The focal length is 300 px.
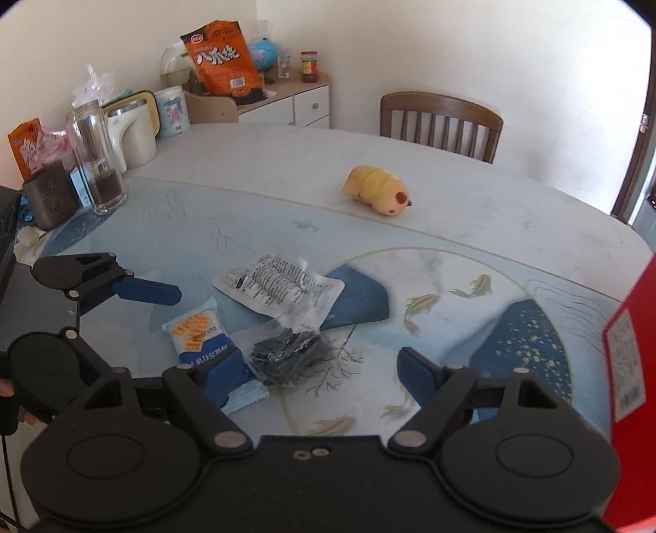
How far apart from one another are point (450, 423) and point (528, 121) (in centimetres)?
122.5

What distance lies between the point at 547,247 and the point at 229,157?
520mm

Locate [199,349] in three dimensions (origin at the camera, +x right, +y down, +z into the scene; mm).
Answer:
(-86, 49, 201)

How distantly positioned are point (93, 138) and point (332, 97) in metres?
1.035

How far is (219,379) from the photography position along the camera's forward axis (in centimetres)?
10.9

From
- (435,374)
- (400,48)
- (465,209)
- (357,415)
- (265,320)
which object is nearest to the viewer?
(435,374)

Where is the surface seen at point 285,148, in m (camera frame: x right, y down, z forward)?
(-0.065, -0.237, 0.514)

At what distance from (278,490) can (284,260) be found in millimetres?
228

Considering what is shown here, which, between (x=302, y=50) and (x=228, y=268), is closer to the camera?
(x=228, y=268)

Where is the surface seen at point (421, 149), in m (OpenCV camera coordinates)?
(0.188, -0.242, 0.511)

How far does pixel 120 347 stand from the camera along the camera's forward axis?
216 mm

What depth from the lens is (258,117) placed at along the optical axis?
0.753 meters

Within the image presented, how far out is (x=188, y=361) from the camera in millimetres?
192

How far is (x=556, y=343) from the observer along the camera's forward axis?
0.687 ft

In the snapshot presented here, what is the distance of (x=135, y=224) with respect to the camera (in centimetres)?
35.5

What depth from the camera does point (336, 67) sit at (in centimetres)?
101.0

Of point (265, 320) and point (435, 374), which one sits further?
point (265, 320)

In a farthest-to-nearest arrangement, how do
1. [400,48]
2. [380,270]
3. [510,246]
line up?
[400,48] > [510,246] > [380,270]

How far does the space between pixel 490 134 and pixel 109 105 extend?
1.150m

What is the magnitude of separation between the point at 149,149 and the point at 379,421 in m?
0.630

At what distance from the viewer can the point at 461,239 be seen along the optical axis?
0.314 metres

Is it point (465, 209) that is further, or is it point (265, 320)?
point (465, 209)

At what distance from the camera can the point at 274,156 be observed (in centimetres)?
48.7
